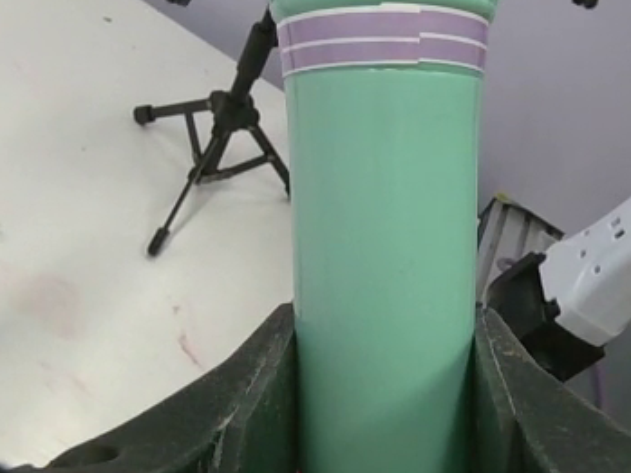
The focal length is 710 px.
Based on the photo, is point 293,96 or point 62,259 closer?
point 293,96

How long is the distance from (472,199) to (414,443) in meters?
0.04

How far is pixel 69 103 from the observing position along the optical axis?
0.64 metres

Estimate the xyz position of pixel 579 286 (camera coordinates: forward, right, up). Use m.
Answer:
(0.437, 0.170, -0.032)

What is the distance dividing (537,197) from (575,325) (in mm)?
365

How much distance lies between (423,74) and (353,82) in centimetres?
1.1

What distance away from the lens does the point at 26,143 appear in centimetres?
58.9

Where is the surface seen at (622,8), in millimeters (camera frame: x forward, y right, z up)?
(640, 292, 219)

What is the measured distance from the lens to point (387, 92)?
10.8 cm

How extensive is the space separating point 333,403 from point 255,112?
47.7 cm

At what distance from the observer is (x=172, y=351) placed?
51.0 centimetres

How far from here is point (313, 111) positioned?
11.3 cm

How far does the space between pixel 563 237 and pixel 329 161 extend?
0.75m

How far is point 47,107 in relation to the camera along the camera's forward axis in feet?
2.05

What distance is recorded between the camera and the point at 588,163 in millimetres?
738

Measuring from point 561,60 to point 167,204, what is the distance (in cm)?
40.8

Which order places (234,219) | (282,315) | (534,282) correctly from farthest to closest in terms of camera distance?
(234,219) > (534,282) > (282,315)

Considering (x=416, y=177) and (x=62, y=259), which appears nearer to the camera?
(x=416, y=177)

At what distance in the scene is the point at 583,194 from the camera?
29.93 inches

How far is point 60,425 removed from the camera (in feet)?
1.47

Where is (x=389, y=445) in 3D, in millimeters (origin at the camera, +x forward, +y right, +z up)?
(118, 13, -35)

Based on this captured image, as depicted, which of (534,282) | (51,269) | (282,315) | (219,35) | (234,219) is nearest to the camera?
(282,315)

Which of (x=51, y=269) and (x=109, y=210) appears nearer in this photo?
(x=51, y=269)
